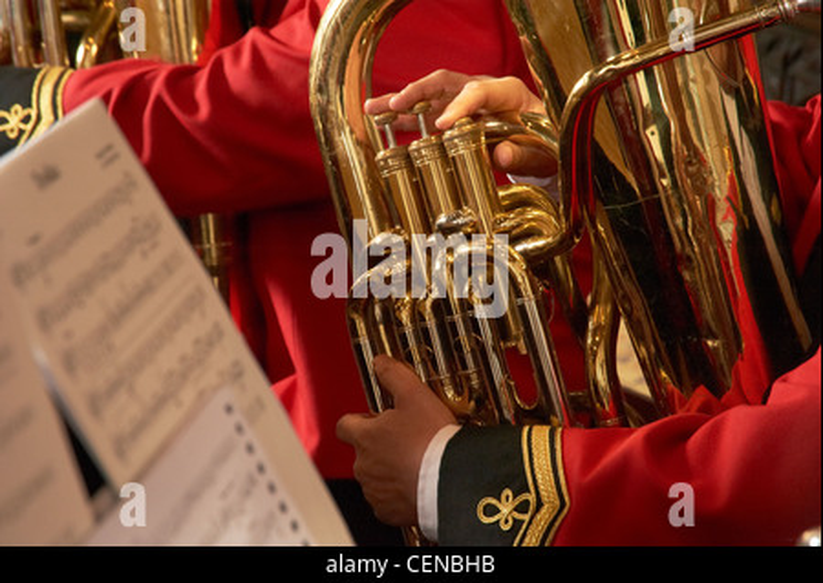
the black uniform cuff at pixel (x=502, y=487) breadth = 0.12 m
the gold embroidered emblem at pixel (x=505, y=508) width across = 0.04 m
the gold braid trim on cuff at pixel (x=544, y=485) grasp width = 0.03 m
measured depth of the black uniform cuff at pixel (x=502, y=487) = 1.68 m
